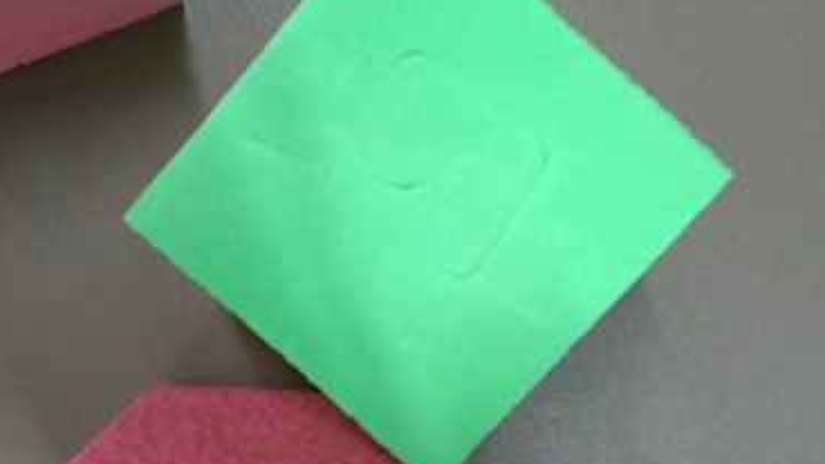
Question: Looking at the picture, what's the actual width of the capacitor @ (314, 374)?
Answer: I can't see the capacitor here.

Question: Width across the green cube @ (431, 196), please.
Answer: About 5.9 cm.

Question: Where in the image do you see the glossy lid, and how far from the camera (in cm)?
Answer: This photo doesn't show any glossy lid.

